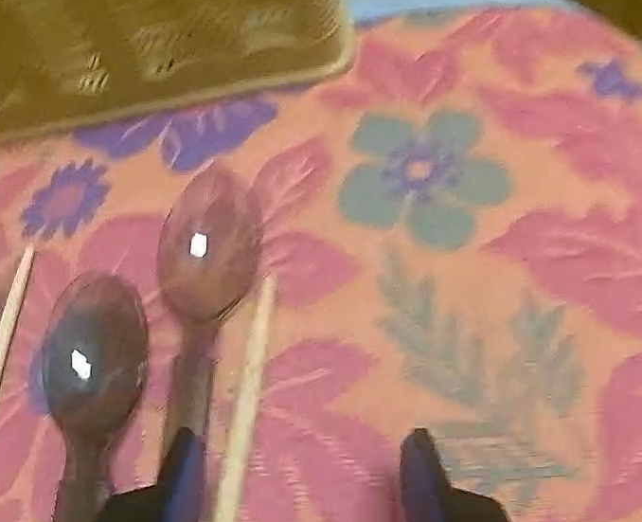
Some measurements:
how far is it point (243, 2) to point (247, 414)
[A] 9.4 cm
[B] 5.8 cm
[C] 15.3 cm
[C] 15.3 cm
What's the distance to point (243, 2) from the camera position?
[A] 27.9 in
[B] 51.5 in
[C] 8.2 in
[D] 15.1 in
[C] 8.2 in
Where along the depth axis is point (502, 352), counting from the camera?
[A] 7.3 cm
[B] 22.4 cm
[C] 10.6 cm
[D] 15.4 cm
[D] 15.4 cm
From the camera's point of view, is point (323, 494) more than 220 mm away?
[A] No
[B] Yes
[A] No
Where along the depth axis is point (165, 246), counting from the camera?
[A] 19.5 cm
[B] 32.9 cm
[A] 19.5 cm
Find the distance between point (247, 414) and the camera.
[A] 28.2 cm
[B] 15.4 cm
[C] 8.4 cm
[B] 15.4 cm
